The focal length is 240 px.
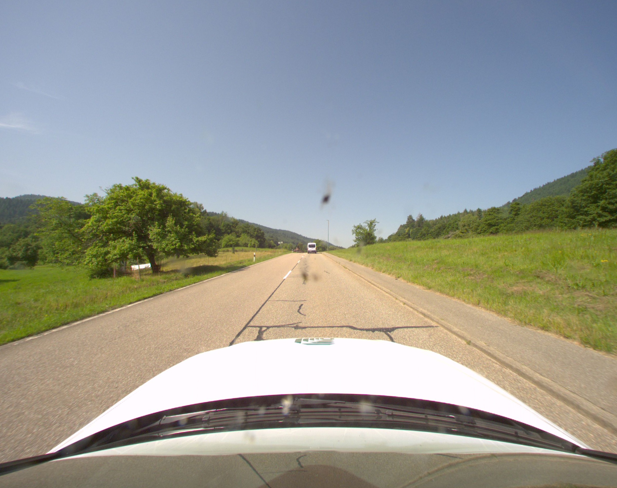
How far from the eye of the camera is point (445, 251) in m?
11.4

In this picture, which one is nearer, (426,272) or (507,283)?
(507,283)

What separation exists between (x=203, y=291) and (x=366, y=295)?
234 inches

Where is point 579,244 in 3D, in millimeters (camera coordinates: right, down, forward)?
(7608, 16, 6710)

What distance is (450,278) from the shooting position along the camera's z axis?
25.1ft

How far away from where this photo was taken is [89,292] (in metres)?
8.74

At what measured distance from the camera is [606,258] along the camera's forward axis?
5.41 m

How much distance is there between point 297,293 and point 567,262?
7.10 metres

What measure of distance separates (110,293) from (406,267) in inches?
491

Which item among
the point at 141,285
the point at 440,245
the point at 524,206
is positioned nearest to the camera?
the point at 141,285

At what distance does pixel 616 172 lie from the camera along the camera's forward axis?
31.0 metres

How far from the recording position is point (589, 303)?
4.03 meters

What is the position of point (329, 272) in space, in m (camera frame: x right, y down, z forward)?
(1.30, 1.70, 14.72)

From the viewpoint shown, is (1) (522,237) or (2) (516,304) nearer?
(2) (516,304)

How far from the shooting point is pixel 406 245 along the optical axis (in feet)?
60.9

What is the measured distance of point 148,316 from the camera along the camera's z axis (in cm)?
585

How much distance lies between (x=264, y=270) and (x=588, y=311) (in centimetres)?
1531

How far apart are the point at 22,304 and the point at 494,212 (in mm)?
98312

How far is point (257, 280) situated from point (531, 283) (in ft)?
32.6

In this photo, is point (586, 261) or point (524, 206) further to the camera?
point (524, 206)

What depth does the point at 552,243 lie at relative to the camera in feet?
24.5

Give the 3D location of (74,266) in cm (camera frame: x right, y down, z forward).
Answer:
(-2344, 222, 2459)

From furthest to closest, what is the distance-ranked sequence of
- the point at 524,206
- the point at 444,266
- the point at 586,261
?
the point at 524,206
the point at 444,266
the point at 586,261
